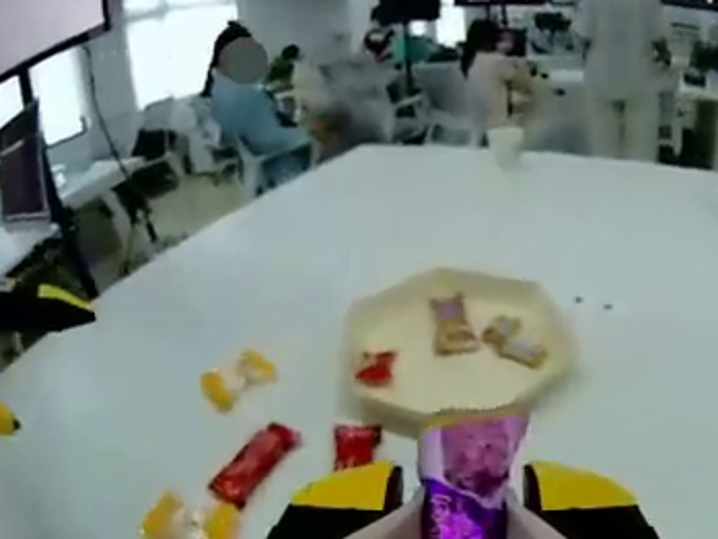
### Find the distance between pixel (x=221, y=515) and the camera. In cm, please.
It's about 26.9 cm away.

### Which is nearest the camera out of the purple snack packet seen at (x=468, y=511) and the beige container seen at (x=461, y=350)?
Looks like the purple snack packet.

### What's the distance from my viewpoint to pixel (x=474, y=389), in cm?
34.6 cm, roughly.

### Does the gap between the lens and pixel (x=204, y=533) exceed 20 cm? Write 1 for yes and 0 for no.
1

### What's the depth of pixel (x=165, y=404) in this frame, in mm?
The depth is 402 mm.

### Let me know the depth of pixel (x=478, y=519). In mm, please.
Looks like 90 mm.

